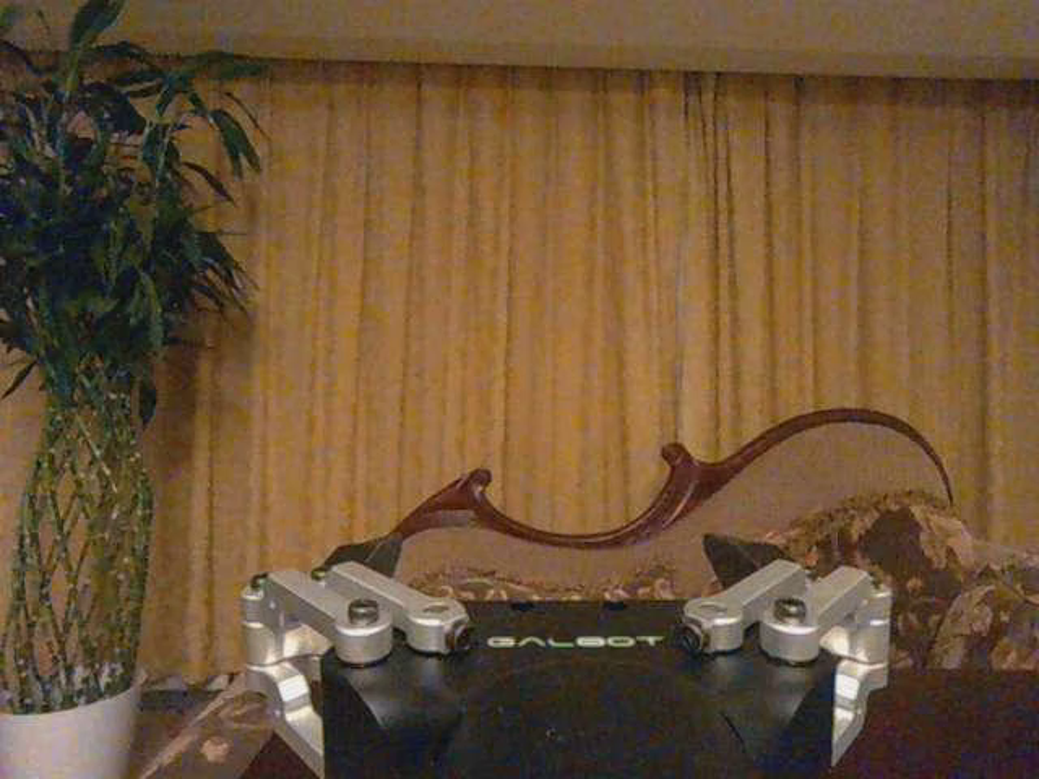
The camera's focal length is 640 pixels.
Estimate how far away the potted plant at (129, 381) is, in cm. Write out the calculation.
Real span ≈ 170.3 cm
Opposite edges: (129, 44), (129, 693)
Span in pixels = 693 - 44 = 649 px
Distance from the camera = focal length * real span / span in pixels = 640 * 170.3 / 649 = 167.9 cm
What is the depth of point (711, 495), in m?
1.83
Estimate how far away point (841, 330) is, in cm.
240.2
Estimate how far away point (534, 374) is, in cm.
235.4
